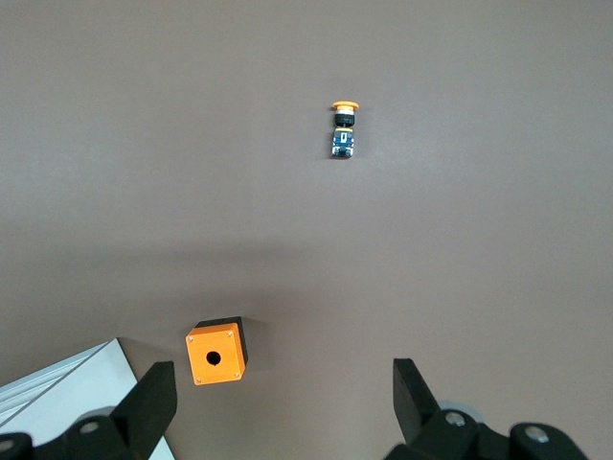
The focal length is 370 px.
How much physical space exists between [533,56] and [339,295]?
0.466 metres

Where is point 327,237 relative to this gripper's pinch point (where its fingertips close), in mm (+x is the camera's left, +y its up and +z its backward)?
(-40, 51, -422)

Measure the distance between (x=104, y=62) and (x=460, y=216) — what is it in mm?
598

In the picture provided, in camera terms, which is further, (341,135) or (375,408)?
(375,408)

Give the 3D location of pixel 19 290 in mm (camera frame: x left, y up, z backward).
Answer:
(477, -98, -605)

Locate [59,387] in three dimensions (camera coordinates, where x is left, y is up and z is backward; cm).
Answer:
(30.9, -19.4, -45.6)

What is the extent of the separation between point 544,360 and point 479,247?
0.220 metres

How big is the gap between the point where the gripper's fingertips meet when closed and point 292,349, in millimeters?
463

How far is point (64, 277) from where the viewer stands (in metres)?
0.601

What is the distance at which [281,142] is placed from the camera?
571 millimetres

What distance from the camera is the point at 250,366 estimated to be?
612mm

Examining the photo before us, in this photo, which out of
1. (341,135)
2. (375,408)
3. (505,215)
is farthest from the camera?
(375,408)

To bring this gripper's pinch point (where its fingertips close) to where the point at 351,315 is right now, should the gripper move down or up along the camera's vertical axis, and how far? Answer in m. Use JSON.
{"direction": "down", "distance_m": 0.076}

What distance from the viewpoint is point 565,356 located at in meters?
0.599

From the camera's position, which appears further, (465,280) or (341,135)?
(465,280)

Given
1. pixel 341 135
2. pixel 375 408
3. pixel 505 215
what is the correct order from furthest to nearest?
pixel 375 408
pixel 505 215
pixel 341 135

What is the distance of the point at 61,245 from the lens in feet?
1.955

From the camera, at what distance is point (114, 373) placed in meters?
0.566

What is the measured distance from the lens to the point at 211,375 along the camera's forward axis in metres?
0.551

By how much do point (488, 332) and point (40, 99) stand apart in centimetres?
79.9

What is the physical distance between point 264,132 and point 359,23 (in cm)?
21.4

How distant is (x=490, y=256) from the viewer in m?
0.584

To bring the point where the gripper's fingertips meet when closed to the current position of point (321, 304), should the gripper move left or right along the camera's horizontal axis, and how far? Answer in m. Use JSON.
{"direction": "right", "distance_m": 0.031}

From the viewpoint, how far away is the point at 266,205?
0.582 meters

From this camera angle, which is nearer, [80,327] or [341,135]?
[341,135]

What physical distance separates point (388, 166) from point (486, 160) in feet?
0.494

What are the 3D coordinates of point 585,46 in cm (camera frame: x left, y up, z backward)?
(-41.1, 27.4, -54.5)
